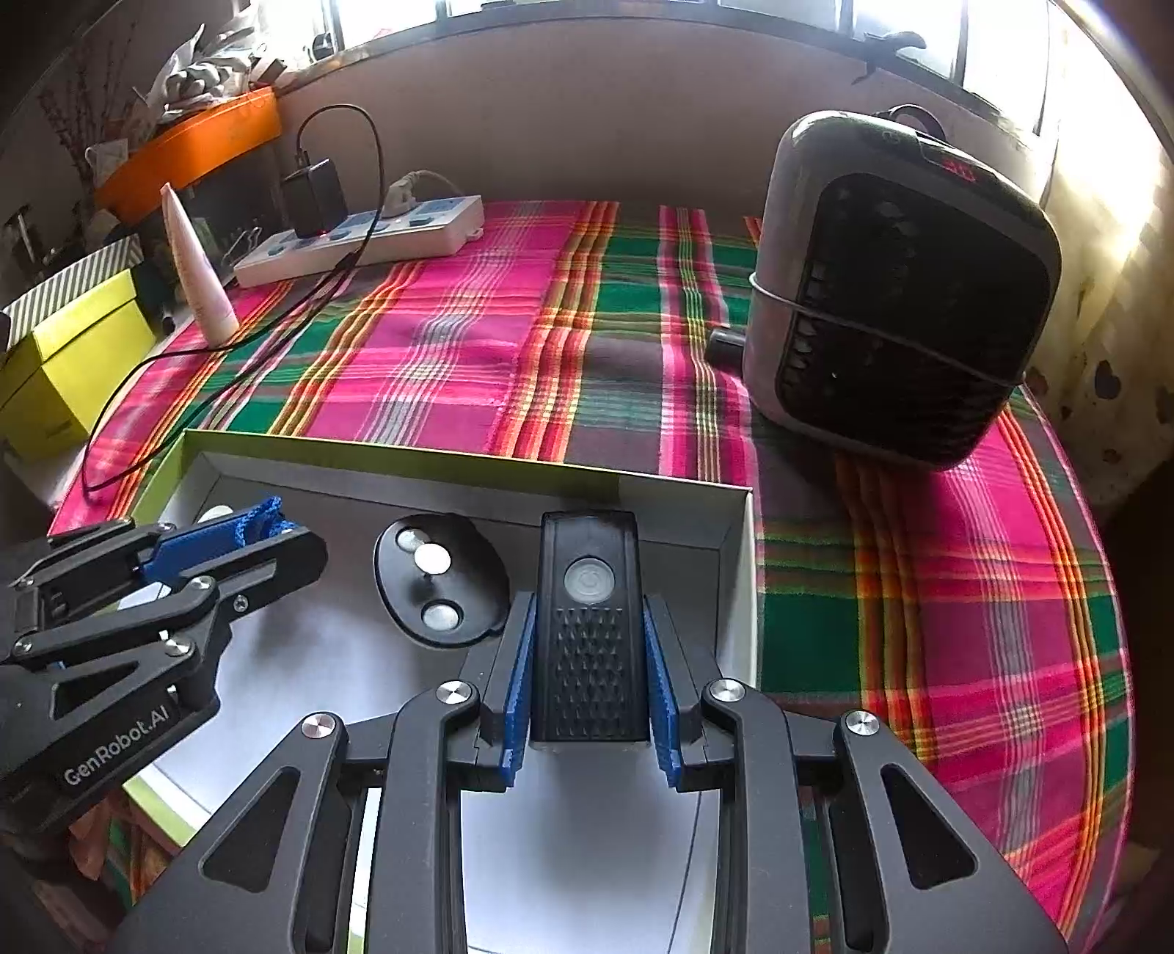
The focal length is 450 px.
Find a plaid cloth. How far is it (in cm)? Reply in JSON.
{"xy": [952, 604], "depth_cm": 12.8}
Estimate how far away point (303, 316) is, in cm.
26.1
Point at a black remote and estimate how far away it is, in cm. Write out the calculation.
Position in the image: (588, 641)
Edges: (536, 626), (642, 626)
Apparent span = 642 - 536 = 106 px
Real span ≈ 2.6 cm
Depth = focal length · real span / apparent span = 450 · 2.6 / 106 = 11.0 cm
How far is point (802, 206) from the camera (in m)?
0.11
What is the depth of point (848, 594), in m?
0.14
